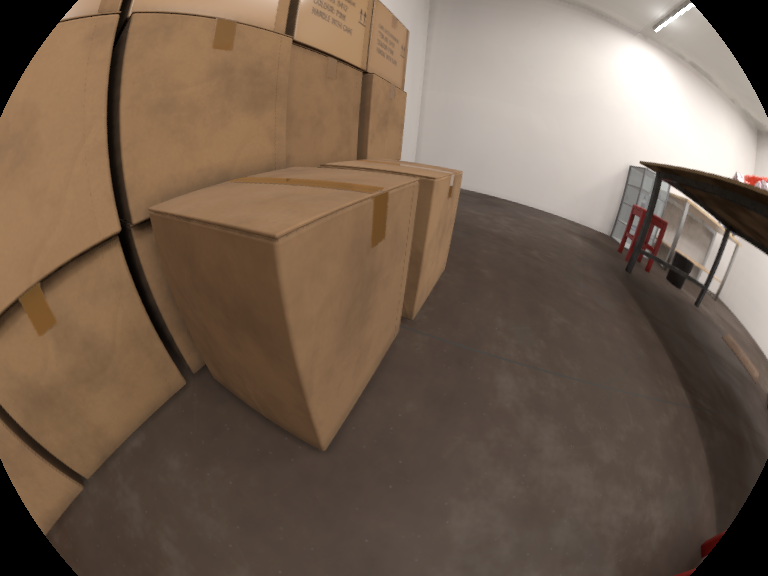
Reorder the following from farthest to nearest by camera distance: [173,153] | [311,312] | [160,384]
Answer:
[160,384]
[173,153]
[311,312]

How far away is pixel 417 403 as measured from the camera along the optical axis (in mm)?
430

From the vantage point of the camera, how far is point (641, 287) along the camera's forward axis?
984 mm

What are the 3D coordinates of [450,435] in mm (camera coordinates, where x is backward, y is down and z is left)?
(-374, 253, -114)

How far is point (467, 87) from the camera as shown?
2017 millimetres

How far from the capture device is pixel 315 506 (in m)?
0.256

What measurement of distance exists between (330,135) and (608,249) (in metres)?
2.245

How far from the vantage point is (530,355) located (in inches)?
21.36

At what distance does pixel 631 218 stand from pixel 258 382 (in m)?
2.597

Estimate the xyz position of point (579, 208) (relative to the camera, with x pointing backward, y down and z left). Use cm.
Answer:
(-212.1, -87.9, -216.3)

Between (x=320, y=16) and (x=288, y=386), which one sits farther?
(x=320, y=16)

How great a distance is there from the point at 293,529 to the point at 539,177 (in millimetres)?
3071

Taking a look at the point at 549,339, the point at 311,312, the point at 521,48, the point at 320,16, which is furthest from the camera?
the point at 521,48

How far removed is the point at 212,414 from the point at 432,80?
10.509ft

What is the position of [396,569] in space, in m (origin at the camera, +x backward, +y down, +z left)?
(-0.182, 0.368, -0.016)

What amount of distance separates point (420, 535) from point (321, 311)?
338mm

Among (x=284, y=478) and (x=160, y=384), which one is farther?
(x=160, y=384)

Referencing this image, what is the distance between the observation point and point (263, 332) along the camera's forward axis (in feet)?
0.687

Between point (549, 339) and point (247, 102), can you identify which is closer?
point (247, 102)

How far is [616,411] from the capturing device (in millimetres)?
371

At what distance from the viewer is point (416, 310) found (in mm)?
631

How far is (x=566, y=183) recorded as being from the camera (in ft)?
6.801

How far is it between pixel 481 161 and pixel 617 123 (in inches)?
68.64
